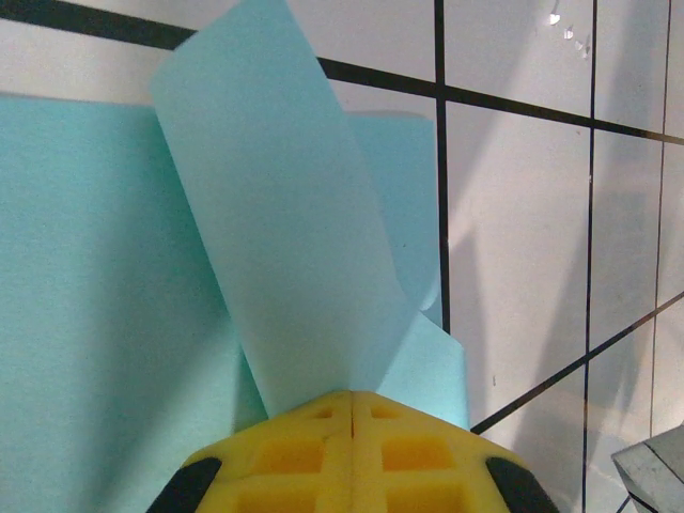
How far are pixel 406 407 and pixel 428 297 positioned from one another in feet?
0.123

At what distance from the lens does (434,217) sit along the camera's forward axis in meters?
0.112

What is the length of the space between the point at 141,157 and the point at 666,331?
1.044 ft

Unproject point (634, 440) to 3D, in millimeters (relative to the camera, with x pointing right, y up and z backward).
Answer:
(167, -103, -238)

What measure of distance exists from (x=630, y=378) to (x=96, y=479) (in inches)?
10.02

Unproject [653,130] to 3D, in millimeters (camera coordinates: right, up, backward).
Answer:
(167, 68, -223)

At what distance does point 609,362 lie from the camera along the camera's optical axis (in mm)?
204

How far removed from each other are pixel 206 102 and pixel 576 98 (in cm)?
15.2

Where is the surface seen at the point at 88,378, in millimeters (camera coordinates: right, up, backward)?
(-38, -18, -63)

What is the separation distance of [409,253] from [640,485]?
85 millimetres

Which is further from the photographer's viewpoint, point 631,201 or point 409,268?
point 631,201

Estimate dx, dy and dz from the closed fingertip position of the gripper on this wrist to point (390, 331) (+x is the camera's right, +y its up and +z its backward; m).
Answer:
(0.010, 0.017, -0.004)

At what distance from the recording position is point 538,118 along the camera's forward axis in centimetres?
14.3

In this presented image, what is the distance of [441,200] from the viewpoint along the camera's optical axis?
0.114 meters

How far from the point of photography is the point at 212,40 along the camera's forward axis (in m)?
0.068

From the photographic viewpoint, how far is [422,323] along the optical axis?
0.361 ft

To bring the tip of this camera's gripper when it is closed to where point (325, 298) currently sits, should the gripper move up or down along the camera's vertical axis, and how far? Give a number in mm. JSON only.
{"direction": "up", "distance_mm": 26}

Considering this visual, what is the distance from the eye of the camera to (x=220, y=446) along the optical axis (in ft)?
0.224

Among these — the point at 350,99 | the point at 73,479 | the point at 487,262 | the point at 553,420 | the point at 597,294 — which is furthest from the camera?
the point at 597,294

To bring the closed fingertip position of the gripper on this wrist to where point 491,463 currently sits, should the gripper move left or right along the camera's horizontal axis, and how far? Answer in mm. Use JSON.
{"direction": "right", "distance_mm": 21}

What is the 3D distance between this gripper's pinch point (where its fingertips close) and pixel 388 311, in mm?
24

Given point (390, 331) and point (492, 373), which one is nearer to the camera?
point (390, 331)

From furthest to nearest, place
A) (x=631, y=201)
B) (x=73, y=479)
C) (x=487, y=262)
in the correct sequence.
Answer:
1. (x=631, y=201)
2. (x=487, y=262)
3. (x=73, y=479)

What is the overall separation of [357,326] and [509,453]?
0.120 feet

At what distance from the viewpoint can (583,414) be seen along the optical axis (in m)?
0.187

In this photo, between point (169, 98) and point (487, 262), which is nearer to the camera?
point (169, 98)

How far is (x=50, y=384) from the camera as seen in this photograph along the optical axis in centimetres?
6.0
